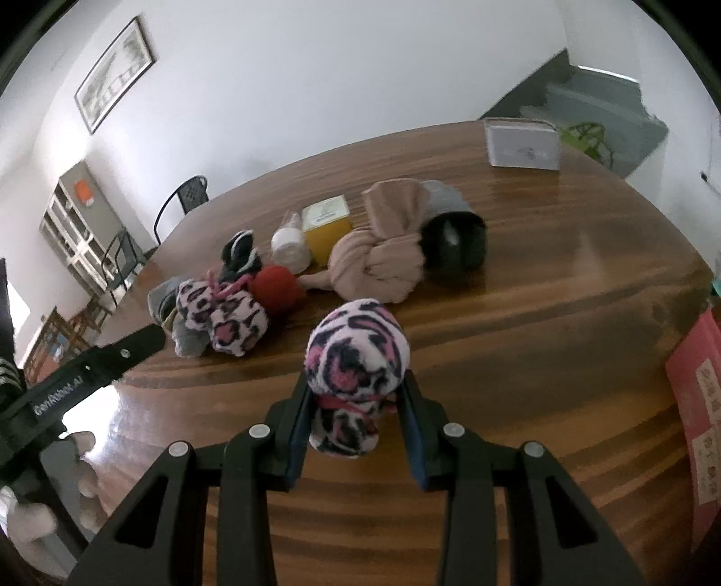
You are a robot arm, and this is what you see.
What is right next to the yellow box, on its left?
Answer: A small white bottle
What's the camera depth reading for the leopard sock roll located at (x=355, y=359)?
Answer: The photo places the leopard sock roll located at (x=355, y=359) at a depth of 9.1cm.
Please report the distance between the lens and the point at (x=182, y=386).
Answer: Along the camera's viewing axis, the point at (x=182, y=386) is 21.9cm out.
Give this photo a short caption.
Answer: Gripper holding a leopard-print fabric bundle
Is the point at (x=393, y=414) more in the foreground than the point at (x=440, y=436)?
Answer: No
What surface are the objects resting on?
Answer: A brown wooden table
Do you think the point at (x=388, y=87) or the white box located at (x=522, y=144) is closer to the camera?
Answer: Comparing how far the point at (x=388, y=87) and the white box located at (x=522, y=144) are from the camera, the nearer is the white box located at (x=522, y=144).
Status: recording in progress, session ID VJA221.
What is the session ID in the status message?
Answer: The session ID is VJA221.
